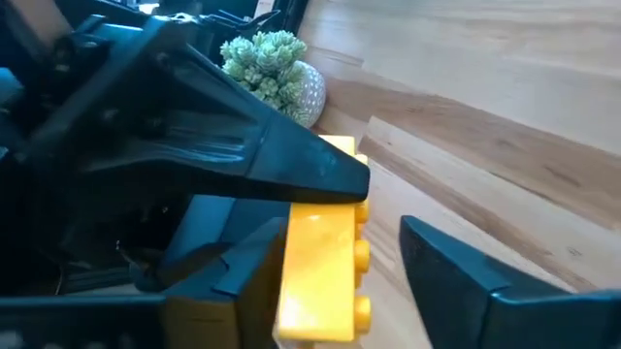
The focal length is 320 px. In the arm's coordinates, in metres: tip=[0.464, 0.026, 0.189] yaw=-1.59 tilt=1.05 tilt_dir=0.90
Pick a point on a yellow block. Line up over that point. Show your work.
Yellow block: at (320, 276)
Where the gripper would land: (552, 234)
Gap right in the picture: about 0.014 m, ignoring height (the point only appears left of the landing spot because of the viewpoint)
Gap up in the picture: about -0.013 m
Picture right, in the arm's axes = (cos(yaw), sin(yaw)) = (cos(-1.59), sin(-1.59)) = (-0.019, -1.000)
Picture up, in the arm's axes = (-sin(yaw), cos(yaw)) = (1.000, -0.019)
Move = gap right * picture right + gap up * picture up = 0.014 * (-0.019, -1.000) + (-0.013) * (1.000, -0.019) = (-0.013, -0.014) m
Target = tip + move = (0.464, 0.026) + (-0.013, -0.014) = (0.451, 0.012) m
Distance to move = sqrt((-0.013)^2 + (-0.014)^2) = 0.019 m
Lined up already (within 0.02 m)? 0.019 < 0.02, so yes
